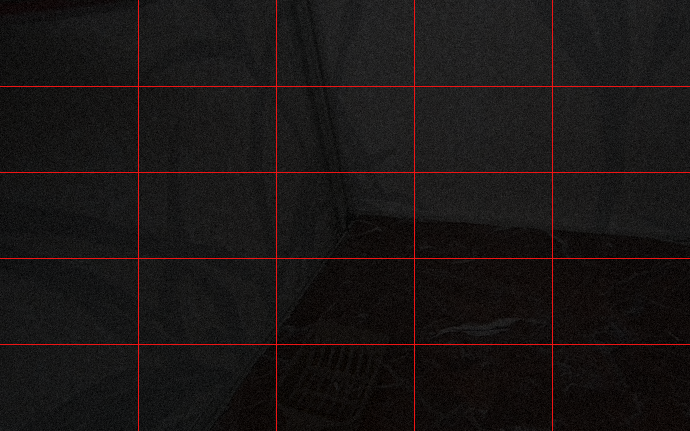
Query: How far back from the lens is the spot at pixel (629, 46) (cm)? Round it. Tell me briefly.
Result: Roughly 43 centimetres.
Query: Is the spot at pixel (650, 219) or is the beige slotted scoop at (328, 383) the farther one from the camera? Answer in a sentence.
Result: The spot at pixel (650, 219) is more distant.
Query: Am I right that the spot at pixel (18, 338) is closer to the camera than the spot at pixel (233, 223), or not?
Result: Yes.
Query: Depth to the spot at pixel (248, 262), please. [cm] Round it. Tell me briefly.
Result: Approximately 52 centimetres.
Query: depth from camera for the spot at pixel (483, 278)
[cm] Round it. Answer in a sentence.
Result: The depth is 47 centimetres.
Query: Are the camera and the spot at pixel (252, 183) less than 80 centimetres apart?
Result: Yes.
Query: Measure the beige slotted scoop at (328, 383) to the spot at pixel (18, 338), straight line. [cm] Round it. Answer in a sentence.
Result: I'd say 24 centimetres.
